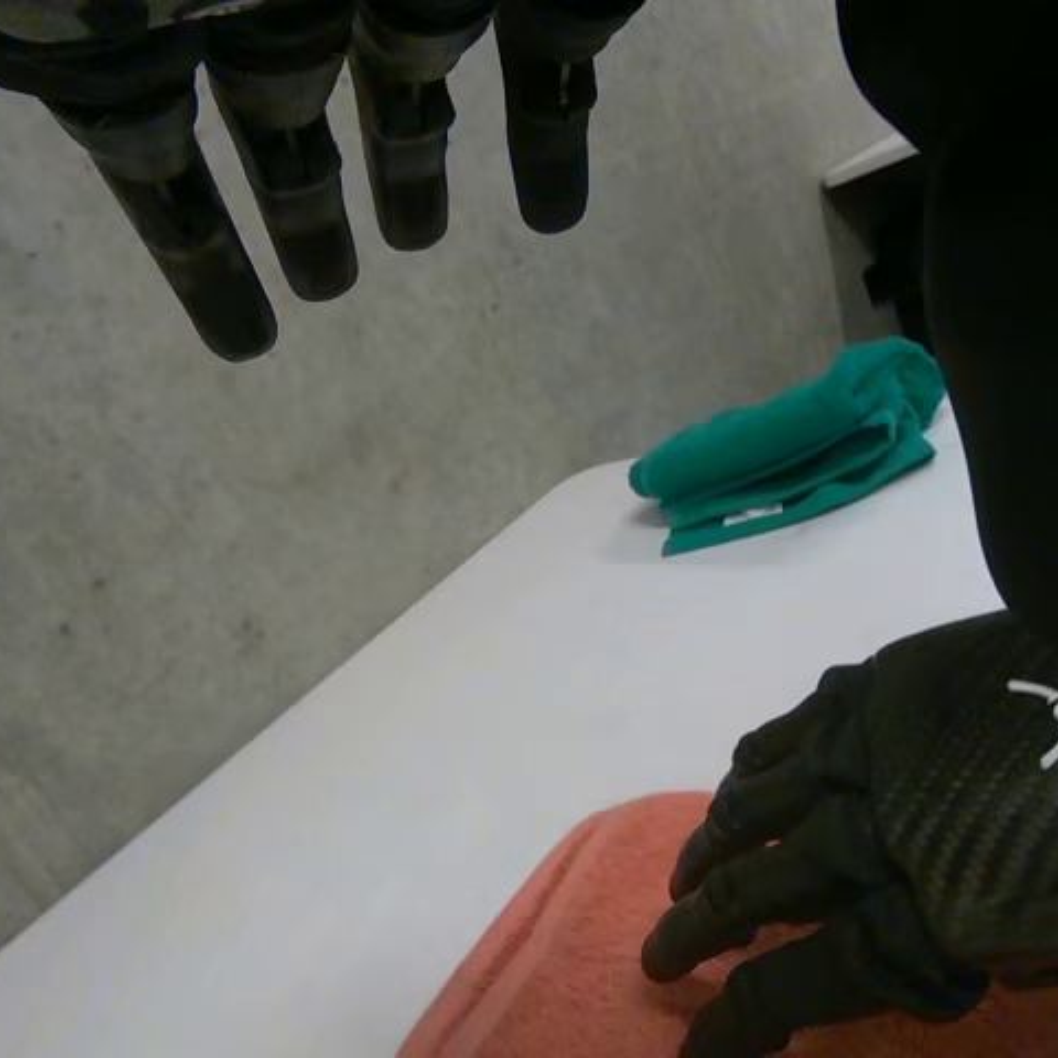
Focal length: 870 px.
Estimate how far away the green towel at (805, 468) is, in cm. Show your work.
Physical size ~ 8.7 cm
Endpoints: (771, 401), (826, 510)
Size in the image = sqrt((826 - 771)**2 + (510 - 401)**2) = 122 px
Distance from the camera = focal length * physical size / size in the image = 870 * 8.7 / 122 = 62.0 cm
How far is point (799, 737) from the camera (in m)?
0.234
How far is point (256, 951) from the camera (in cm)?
42.9
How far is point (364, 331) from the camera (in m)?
0.822
